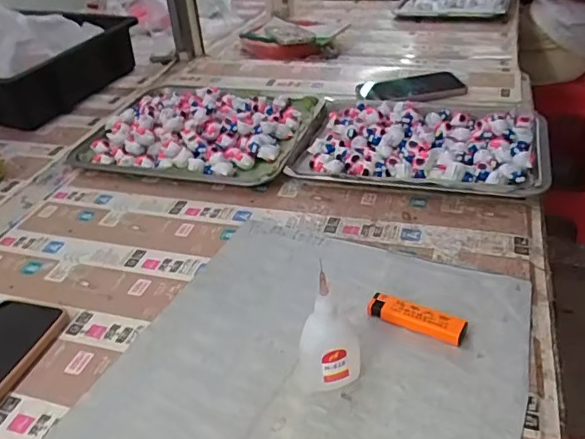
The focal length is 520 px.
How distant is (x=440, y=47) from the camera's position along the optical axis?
1.018 m

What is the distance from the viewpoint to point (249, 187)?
0.632 meters

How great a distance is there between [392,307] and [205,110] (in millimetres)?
407

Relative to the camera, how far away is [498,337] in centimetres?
42.1

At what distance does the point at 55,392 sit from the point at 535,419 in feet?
1.190

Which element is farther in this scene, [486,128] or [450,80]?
[450,80]

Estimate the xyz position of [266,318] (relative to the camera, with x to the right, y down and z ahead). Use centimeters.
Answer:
(-2.3, 8.7, 46.3)

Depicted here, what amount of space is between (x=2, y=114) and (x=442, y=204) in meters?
0.684

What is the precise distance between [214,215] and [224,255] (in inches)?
3.12

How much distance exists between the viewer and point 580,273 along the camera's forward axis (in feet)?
4.686

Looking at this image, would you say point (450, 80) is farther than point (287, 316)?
Yes

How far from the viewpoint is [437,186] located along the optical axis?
0.580 m

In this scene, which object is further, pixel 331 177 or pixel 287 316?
pixel 331 177

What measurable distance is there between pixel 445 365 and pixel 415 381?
2.9 centimetres

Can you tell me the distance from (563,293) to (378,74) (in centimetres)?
85.3

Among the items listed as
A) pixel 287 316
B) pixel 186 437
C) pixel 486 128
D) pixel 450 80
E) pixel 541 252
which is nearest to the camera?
pixel 186 437

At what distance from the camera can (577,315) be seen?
4.380 ft

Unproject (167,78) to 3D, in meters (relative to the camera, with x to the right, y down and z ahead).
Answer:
(-0.232, -0.261, 0.968)

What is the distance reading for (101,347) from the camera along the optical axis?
17.87 inches

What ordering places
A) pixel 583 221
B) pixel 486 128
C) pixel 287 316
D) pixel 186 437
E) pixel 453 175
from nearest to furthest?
pixel 186 437, pixel 287 316, pixel 453 175, pixel 486 128, pixel 583 221

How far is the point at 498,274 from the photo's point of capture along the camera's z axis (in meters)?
0.478

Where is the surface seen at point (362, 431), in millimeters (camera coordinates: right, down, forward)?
(49, 148, 365)

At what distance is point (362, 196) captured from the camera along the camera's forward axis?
60.3 cm
